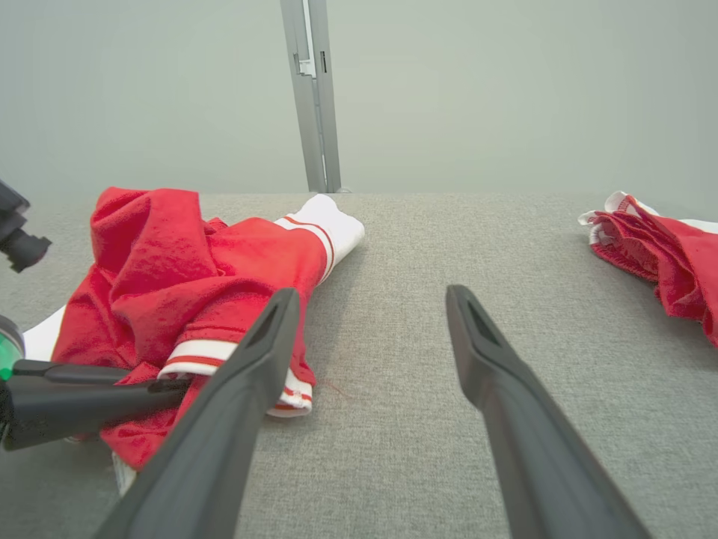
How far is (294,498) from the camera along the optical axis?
171 millimetres

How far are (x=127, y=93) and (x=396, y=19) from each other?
54.8cm

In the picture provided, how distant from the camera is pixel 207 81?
698 mm

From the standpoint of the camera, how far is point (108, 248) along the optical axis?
0.686 ft

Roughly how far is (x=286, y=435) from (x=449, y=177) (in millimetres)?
675

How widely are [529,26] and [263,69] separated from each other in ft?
1.544

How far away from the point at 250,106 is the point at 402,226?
0.514m

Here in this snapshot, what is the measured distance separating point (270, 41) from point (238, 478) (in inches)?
29.48

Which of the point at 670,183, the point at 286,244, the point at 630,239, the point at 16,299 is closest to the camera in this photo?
the point at 286,244

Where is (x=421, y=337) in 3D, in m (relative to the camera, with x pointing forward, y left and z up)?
(0.242, -0.041, -0.045)

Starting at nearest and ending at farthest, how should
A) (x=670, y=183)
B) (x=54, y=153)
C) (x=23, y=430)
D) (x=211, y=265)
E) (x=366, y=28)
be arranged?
1. (x=23, y=430)
2. (x=211, y=265)
3. (x=366, y=28)
4. (x=670, y=183)
5. (x=54, y=153)

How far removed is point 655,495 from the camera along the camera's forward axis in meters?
0.163

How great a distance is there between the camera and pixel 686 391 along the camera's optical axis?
20.3cm

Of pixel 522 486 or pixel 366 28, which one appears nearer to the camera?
pixel 522 486

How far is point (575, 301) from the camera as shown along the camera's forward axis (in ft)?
0.872

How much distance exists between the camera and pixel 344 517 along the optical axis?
0.164 meters

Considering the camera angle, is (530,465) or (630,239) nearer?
(530,465)

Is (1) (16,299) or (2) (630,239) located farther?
(1) (16,299)

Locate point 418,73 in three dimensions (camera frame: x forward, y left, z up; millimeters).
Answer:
(662, -108, 354)

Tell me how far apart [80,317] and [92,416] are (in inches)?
2.86

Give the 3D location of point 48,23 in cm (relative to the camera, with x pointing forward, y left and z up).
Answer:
(66.6, 59.1, 46.9)

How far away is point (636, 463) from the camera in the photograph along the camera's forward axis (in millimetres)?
174

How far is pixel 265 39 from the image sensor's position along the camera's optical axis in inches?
25.56
